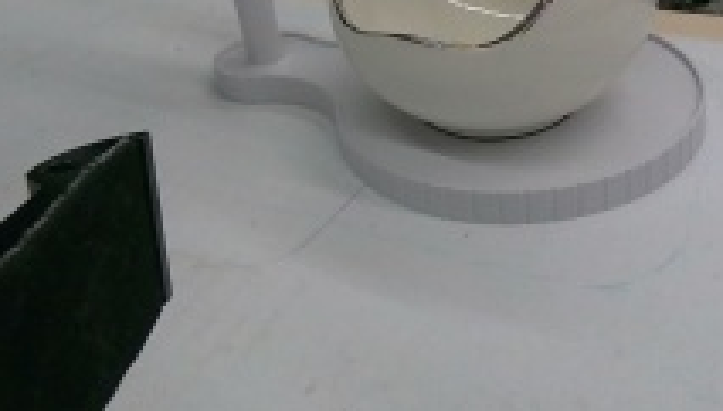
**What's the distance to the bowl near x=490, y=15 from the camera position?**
31.8cm

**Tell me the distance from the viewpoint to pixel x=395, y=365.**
23.4cm

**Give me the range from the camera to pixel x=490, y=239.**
27.4cm

